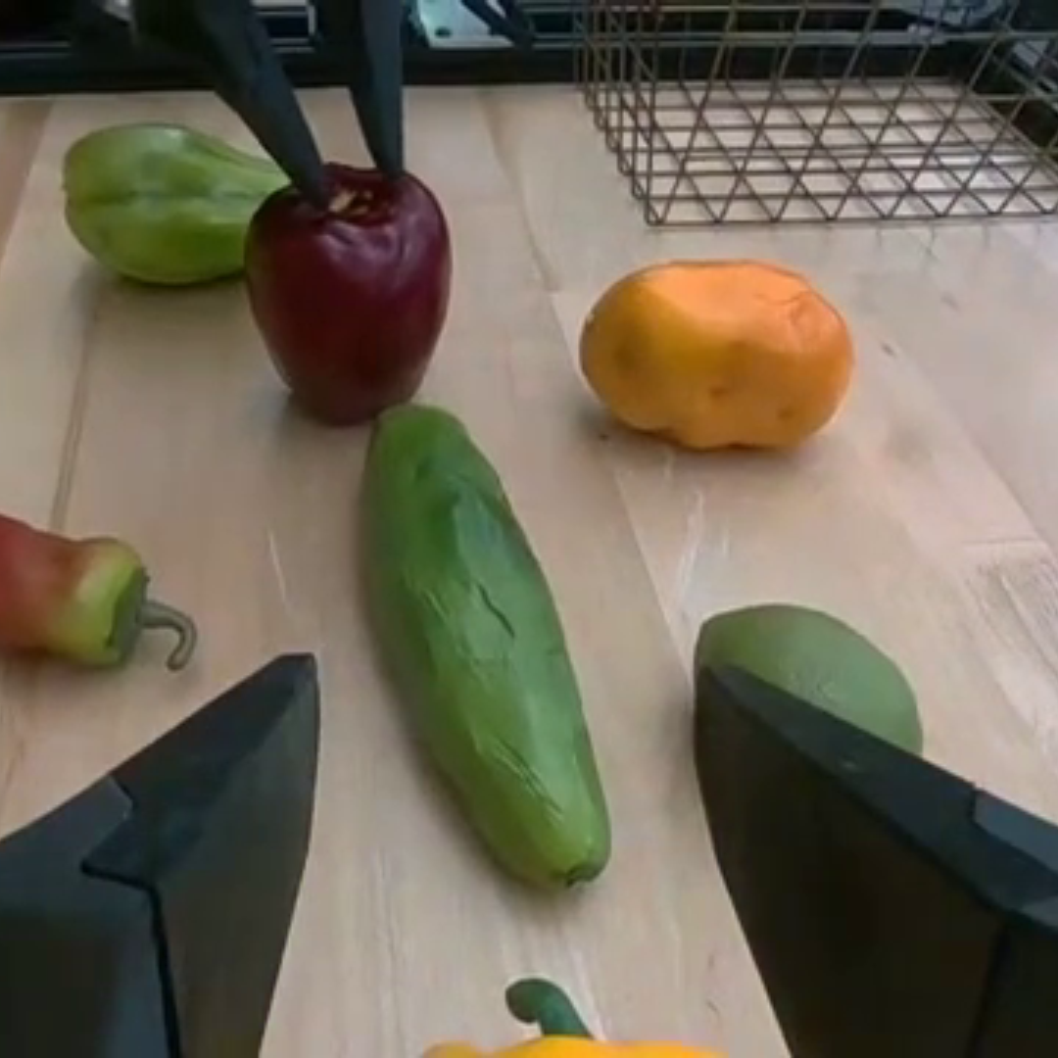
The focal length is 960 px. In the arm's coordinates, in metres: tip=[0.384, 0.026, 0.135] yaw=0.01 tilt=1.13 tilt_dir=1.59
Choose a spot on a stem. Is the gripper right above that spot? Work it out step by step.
Stem: pixel (536, 1000)
Spot straight below the gripper: (497, 1016)
Gap right in the image ≈ 0.007 m
Gap up in the image ≈ 0.002 m
Image right, in the arm's axes = (cos(yaw), sin(yaw)) = (cos(0.01), sin(0.01)) = (1.000, 0.010)
Image up, in the arm's axes = (-sin(yaw), cos(yaw)) = (-0.010, 1.000)
Move = gap right * image right + gap up * image up = 0.007 * (1.000, 0.010) + 0.002 * (-0.010, 1.000) = (0.007, 0.002) m
New position = tip + move = (0.384, 0.026) + (0.007, 0.002) = (0.391, 0.028) m
Distance to move = sqrt(0.007^2 + 0.002^2) = 0.007 m
Lined up (within 0.02 m)? 0.007 < 0.02, so yes
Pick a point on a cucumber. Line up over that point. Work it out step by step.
Cucumber: pixel (465, 618)
Spot straight below the gripper: (497, 1016)
Gap right in the image ≈ -0.004 m
Gap up in the image ≈ 0.094 m
Image right, in the arm's axes = (cos(yaw), sin(yaw)) = (cos(0.01), sin(0.01)) = (1.000, 0.010)
Image up, in the arm's axes = (-sin(yaw), cos(yaw)) = (-0.010, 1.000)
Move = gap right * image right + gap up * image up = -0.004 * (1.000, 0.010) + 0.094 * (-0.010, 1.000) = (-0.005, 0.094) m
New position = tip + move = (0.384, 0.026) + (-0.005, 0.094) = (0.379, 0.120) m
Distance to move = sqrt((-0.005)^2 + 0.094^2) = 0.094 m
Lined up before the move (within 0.02 m)? 0.094 >= 0.02, so no
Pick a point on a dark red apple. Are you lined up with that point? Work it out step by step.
Dark red apple: pixel (348, 263)
Spot straight below the gripper: (497, 1016)
Gap right in the image ≈ -0.039 m
Gap up in the image ≈ 0.205 m
Image right, in the arm's axes = (cos(yaw), sin(yaw)) = (cos(0.01), sin(0.01)) = (1.000, 0.010)
Image up, in the arm's axes = (-sin(yaw), cos(yaw)) = (-0.010, 1.000)
Move = gap right * image right + gap up * image up = -0.039 * (1.000, 0.010) + 0.205 * (-0.010, 1.000) = (-0.041, 0.205) m
New position = tip + move = (0.384, 0.026) + (-0.041, 0.205) = (0.343, 0.231) m
Distance to move = sqrt((-0.041)^2 + 0.205^2) = 0.209 m
Lined up (within 0.02 m)? 0.209 >= 0.02, so no
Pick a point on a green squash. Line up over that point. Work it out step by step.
Green squash: pixel (166, 192)
Spot straight below the gripper: (497, 1016)
Gap right in the image ≈ -0.117 m
Gap up in the image ≈ 0.289 m
Image right, in the arm's axes = (cos(yaw), sin(yaw)) = (cos(0.01), sin(0.01)) = (1.000, 0.010)
Image up, in the arm's axes = (-sin(yaw), cos(yaw)) = (-0.010, 1.000)
Move = gap right * image right + gap up * image up = -0.117 * (1.000, 0.010) + 0.289 * (-0.010, 1.000) = (-0.120, 0.288) m
New position = tip + move = (0.384, 0.026) + (-0.120, 0.288) = (0.264, 0.314) m
Distance to move = sqrt((-0.120)^2 + 0.288^2) = 0.312 m
Lined up before the move (within 0.02 m)? 0.312 >= 0.02, so no
